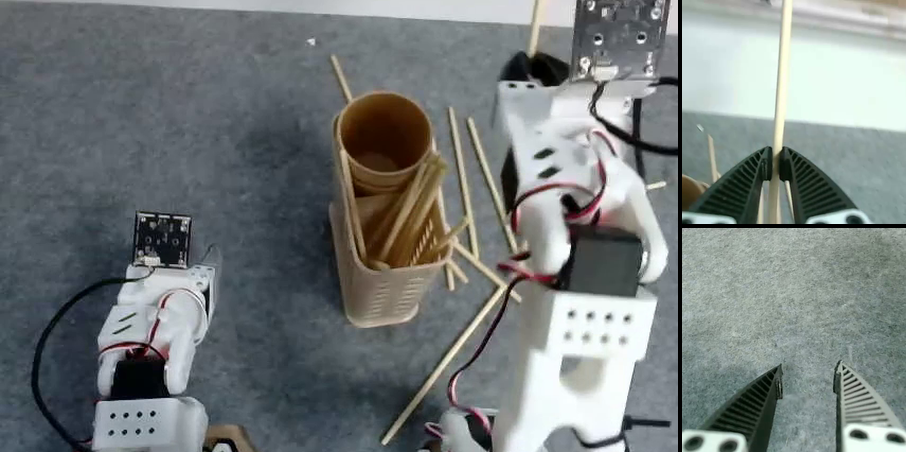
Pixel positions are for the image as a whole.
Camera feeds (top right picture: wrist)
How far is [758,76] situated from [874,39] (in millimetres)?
228

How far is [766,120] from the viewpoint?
20.05 inches

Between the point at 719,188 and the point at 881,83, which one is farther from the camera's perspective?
the point at 881,83

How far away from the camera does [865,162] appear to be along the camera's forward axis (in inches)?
18.03

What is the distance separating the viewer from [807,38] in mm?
375

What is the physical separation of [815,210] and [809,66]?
357mm

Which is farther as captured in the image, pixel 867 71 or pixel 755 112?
pixel 755 112

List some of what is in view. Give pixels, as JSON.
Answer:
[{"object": "chopstick", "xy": [782, 70]}]

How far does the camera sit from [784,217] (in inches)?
13.57

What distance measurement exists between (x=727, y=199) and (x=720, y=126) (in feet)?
1.371

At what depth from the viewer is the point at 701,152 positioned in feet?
1.375

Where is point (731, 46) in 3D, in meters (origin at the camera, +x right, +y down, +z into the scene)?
(-0.114, -0.119, 0.385)

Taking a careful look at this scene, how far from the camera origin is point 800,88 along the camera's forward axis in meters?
0.450

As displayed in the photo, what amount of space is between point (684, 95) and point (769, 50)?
219 mm

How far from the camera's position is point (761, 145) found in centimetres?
45.2

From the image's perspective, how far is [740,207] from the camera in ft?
0.267

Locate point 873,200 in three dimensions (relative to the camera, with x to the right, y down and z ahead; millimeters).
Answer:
(147, 164, 395)

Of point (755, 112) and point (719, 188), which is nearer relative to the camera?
point (719, 188)
